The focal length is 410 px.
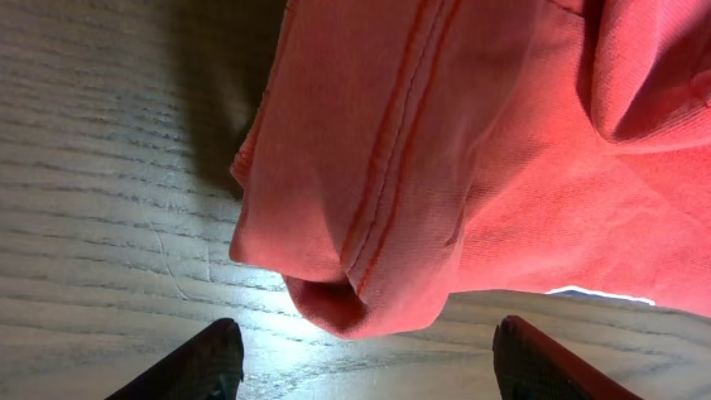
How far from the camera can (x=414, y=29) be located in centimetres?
8.3

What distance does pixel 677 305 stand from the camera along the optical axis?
0.512 feet

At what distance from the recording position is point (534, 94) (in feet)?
0.359

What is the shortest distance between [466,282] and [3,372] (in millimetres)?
149

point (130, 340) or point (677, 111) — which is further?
point (130, 340)

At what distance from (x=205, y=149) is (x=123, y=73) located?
1.07 inches

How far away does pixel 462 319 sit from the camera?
15.6cm

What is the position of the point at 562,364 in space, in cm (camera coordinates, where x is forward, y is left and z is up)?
(6.8, -3.5, -2.8)

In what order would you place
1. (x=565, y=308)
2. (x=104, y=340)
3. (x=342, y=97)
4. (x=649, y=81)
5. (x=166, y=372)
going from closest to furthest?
(x=166, y=372) → (x=342, y=97) → (x=649, y=81) → (x=104, y=340) → (x=565, y=308)

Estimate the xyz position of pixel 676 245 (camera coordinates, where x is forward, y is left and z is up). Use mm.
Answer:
(145, -118, -17)

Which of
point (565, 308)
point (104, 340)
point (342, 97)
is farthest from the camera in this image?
point (565, 308)

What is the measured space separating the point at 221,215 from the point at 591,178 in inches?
4.53

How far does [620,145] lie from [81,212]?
15.5 centimetres

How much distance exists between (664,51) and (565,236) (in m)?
0.061

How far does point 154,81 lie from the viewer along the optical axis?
107 millimetres

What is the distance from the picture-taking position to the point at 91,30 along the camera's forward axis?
0.101 metres

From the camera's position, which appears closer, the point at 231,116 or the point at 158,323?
the point at 231,116

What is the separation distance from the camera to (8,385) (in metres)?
0.133

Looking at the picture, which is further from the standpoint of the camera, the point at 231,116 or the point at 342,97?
the point at 231,116

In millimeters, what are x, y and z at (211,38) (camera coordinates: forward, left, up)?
(106, 37, 42)

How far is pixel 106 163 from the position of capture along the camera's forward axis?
0.371 ft

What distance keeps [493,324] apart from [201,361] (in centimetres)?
12.0

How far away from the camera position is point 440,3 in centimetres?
8.2
